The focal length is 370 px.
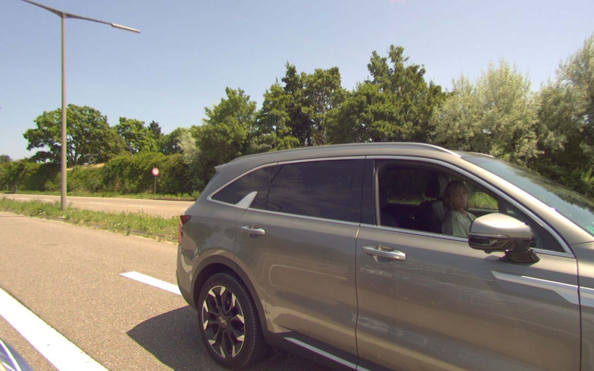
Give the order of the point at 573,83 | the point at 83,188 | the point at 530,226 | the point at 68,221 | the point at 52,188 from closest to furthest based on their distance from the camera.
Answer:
the point at 530,226
the point at 68,221
the point at 573,83
the point at 83,188
the point at 52,188

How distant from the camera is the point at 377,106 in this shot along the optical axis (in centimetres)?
2217

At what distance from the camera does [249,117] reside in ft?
99.1

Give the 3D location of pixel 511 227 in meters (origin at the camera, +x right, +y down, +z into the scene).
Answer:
(1.80, 0.34, 3.06)

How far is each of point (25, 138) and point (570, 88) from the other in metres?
66.3

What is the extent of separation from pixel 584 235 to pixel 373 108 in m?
20.0

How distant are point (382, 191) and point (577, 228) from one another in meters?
1.70

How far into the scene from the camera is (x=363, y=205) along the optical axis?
388cm

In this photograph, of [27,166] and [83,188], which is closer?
[83,188]

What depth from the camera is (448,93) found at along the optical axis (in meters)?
24.1

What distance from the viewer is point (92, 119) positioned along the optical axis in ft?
190

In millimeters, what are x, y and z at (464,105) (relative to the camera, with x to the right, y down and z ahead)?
(9569, -4425, 20714)

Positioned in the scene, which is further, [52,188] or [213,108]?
[52,188]

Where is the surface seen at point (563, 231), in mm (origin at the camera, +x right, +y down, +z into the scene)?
(2032, 338, 2788)

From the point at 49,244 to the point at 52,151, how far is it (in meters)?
58.6

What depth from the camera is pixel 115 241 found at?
9.54 metres

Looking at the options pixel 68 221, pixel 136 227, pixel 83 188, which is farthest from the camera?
pixel 83 188

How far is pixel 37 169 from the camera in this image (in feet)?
208

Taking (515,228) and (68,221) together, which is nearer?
(515,228)

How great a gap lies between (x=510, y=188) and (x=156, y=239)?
30.4 feet

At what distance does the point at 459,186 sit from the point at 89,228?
12.6 meters

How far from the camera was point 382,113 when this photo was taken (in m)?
22.1

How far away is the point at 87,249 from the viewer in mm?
8483
